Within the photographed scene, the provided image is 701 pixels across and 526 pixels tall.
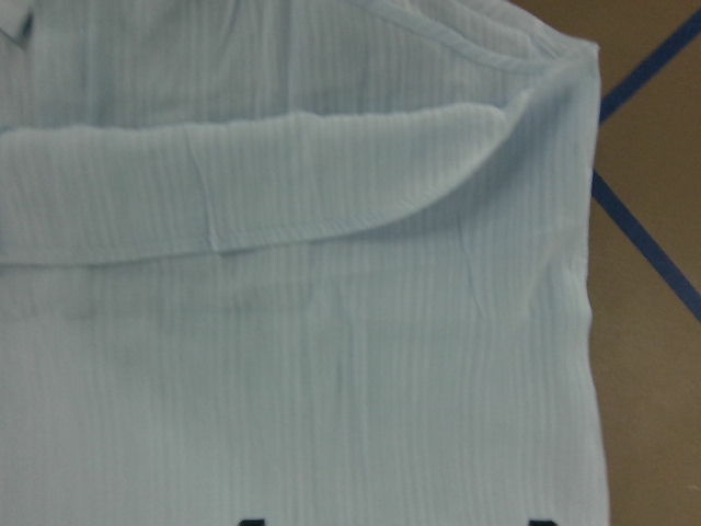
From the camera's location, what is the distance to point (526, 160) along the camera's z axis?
26.1cm

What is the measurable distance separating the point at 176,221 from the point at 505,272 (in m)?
0.170

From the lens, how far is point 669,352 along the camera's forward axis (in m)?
0.274

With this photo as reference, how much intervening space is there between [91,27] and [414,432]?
0.262m

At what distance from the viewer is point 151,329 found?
262 millimetres

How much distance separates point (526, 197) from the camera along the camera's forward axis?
261 mm

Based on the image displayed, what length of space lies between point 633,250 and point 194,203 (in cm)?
23.1

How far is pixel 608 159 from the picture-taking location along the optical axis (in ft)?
0.866

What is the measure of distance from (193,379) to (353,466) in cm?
9.6

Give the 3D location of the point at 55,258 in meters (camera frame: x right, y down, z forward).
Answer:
(-0.150, -0.002, 0.257)

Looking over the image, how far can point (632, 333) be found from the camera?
0.891 ft

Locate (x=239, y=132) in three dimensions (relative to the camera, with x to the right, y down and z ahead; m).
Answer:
(-0.056, -0.065, 0.254)

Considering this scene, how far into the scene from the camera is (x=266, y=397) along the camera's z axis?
268 millimetres

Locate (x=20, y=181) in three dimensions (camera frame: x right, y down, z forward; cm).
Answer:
(-16.3, -3.9, 24.8)

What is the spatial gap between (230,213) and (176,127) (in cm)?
5.0

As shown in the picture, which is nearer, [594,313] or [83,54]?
[83,54]

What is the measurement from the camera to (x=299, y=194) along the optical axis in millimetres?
258

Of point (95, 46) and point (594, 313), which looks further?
point (594, 313)

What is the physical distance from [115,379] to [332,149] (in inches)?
6.40

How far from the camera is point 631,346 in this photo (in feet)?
0.893
